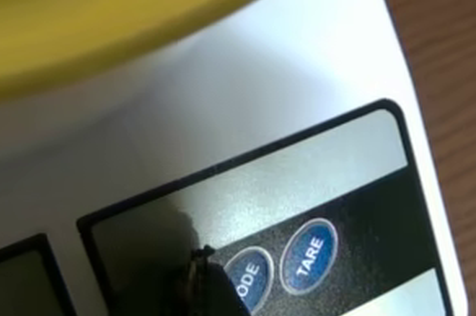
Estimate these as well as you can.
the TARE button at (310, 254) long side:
0.6 inches
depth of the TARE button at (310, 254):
4.1 inches
